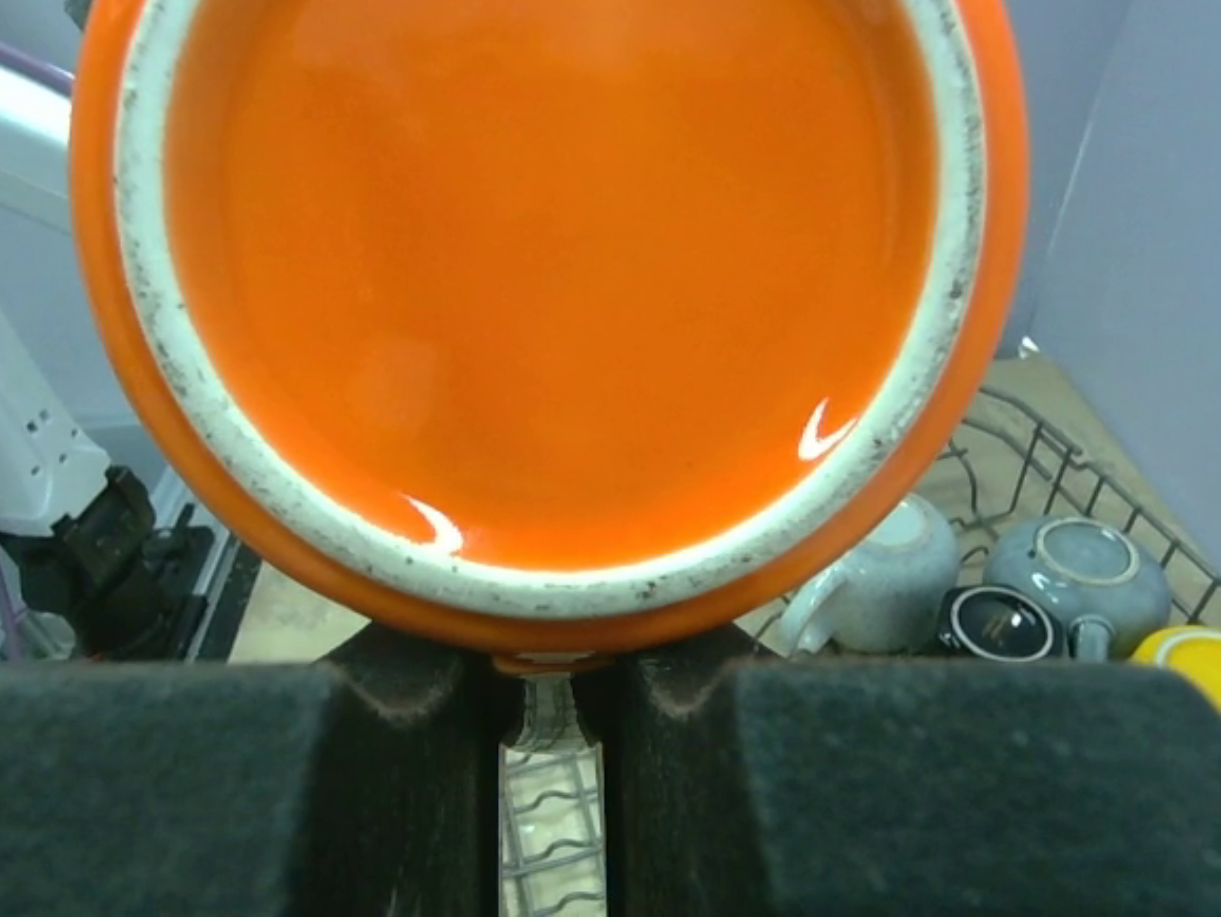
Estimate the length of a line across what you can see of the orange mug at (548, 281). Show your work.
Real span ≈ 8.0 cm
Opposite edges: (87, 281), (1015, 281)
Apparent span = 1015 − 87 = 928 px
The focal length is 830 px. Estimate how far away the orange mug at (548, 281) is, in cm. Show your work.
Depth = focal length × real span ÷ apparent span = 830 × 8.0 ÷ 928 = 7.2 cm
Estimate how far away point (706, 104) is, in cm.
7.5
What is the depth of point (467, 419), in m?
0.078
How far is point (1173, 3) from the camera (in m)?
0.573
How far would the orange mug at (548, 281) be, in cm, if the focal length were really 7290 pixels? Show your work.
Depth = focal length × real span ÷ apparent span = 7290 × 8.0 ÷ 928 = 62.8 cm
